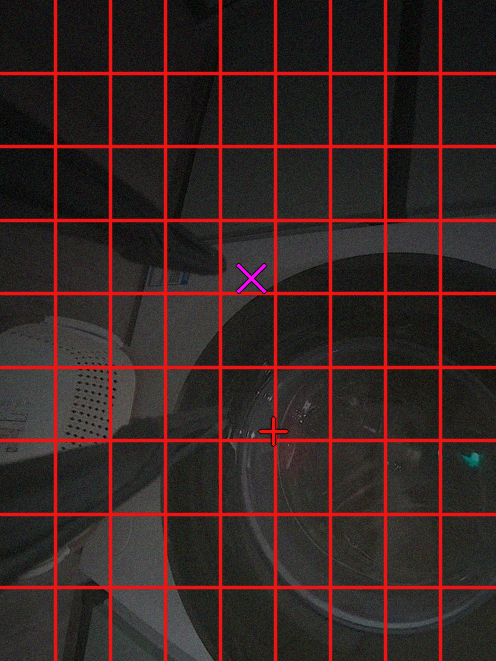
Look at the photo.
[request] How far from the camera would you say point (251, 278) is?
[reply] 0.532 meters
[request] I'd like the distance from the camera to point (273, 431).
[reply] 0.464 meters
